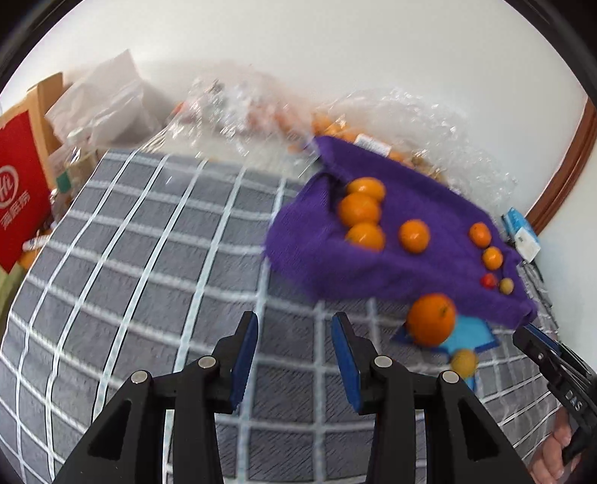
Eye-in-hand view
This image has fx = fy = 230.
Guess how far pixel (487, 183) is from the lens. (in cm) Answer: 36.6cm
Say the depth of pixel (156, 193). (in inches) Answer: 7.2in
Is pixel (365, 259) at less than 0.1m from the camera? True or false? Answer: false
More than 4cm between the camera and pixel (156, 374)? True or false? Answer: true
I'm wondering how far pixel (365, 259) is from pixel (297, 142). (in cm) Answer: 17.4cm
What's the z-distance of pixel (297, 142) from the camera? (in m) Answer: 0.257m
